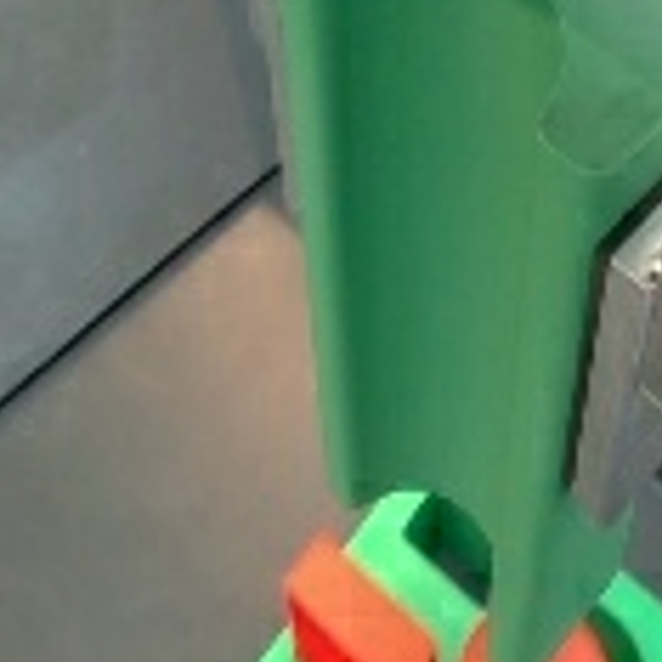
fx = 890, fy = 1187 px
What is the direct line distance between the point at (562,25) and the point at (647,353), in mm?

about 34 millimetres

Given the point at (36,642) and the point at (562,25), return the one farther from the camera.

the point at (36,642)

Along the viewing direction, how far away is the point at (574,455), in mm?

about 133 millimetres

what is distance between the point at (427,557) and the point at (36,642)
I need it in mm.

about 206 millimetres

